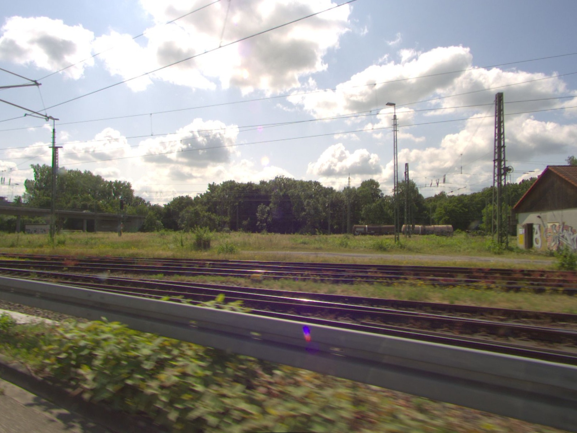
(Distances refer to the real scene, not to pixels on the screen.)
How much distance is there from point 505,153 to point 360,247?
13424mm

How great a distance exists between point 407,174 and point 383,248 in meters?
31.2

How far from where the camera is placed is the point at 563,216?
26.1m

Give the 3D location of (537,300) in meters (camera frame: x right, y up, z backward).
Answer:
(6.42, -2.08, -9.25)

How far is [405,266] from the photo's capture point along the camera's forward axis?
18.2 metres

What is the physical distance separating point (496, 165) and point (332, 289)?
25.0m

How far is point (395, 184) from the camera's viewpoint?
3170cm

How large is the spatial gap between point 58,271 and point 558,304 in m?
16.0

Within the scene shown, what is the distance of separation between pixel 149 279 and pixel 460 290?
9.34m

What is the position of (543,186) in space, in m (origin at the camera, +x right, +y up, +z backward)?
(20.08, 2.29, -28.41)

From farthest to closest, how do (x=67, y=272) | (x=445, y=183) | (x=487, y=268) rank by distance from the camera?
(x=445, y=183) > (x=487, y=268) > (x=67, y=272)

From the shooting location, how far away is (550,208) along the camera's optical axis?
2755cm

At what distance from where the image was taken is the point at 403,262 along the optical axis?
1913cm

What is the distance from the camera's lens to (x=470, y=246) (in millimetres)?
30967

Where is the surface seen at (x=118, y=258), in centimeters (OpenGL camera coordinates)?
(-987, -232, -2028)

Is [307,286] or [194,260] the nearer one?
[307,286]

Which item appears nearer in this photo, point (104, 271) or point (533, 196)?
point (104, 271)

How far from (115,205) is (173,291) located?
43.8 m

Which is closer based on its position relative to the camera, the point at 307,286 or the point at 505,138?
the point at 307,286

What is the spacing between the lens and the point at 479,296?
903 cm

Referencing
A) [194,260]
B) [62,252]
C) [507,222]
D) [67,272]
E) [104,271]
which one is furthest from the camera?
[507,222]

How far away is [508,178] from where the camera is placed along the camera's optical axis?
2886 centimetres

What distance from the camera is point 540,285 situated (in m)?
11.7
